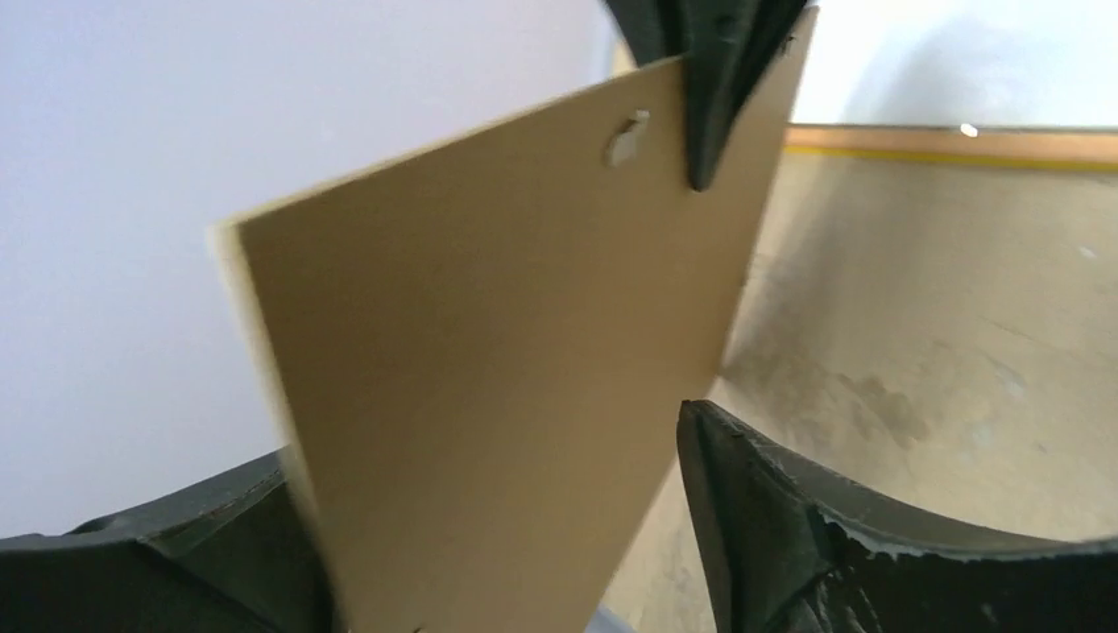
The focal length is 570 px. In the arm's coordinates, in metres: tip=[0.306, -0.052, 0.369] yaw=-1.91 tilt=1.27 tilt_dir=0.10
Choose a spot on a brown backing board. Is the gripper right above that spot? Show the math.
Brown backing board: pixel (491, 289)
Spot straight below the gripper: (537, 417)
Error right in the image ≈ 0.022 m (measured in the arm's xy plane; from this camera angle, the point appears left of the landing spot)
Error up in the image ≈ 0.026 m
Image right, in the arm's axes = (cos(yaw), sin(yaw)) = (cos(-1.91), sin(-1.91)) = (-0.333, -0.943)
Image up, in the arm's axes = (-sin(yaw), cos(yaw)) = (0.943, -0.333)
Move = error right × image right + error up × image up = 0.022 × (-0.333, -0.943) + 0.026 × (0.943, -0.333) = (0.017, -0.029) m
Goal = tip + move = (0.306, -0.052) + (0.017, -0.029) = (0.323, -0.081) m
Distance to move = √(0.017² + (-0.029)²) = 0.034 m
Lined up (within 0.02 m)? 0.034 ≥ 0.02, so no
